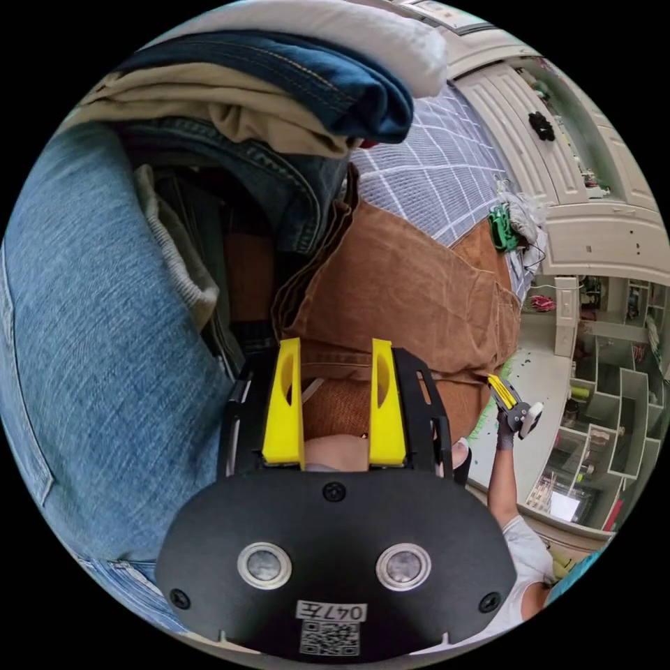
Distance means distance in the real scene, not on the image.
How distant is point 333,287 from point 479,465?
7.738 feet

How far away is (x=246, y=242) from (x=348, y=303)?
212 mm

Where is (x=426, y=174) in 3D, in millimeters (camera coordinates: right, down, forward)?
(307, -580, 492)

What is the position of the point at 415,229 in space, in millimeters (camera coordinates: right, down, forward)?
(213, -304, 463)

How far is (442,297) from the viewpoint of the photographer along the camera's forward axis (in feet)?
1.756

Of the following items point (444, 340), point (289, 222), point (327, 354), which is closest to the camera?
point (289, 222)

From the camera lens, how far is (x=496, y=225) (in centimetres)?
69.9

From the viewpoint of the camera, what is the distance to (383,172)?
404 mm

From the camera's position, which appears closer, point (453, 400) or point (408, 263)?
point (408, 263)

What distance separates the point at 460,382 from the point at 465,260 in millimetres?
467

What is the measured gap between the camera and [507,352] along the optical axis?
2.959 feet

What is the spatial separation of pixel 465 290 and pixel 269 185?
0.702 m

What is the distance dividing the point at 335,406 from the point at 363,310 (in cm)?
20.0

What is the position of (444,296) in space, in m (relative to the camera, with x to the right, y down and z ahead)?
(0.328, -0.137, 0.540)

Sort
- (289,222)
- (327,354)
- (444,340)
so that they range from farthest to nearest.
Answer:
(444,340) > (327,354) > (289,222)

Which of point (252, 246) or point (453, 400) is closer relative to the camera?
point (252, 246)

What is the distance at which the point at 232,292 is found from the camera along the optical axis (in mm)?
246

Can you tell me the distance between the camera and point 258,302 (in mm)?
268

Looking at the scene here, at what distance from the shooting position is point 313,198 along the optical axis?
19.3 centimetres

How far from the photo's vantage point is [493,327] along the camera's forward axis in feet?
2.453

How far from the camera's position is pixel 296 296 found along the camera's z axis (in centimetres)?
27.5

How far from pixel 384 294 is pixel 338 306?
0.120m
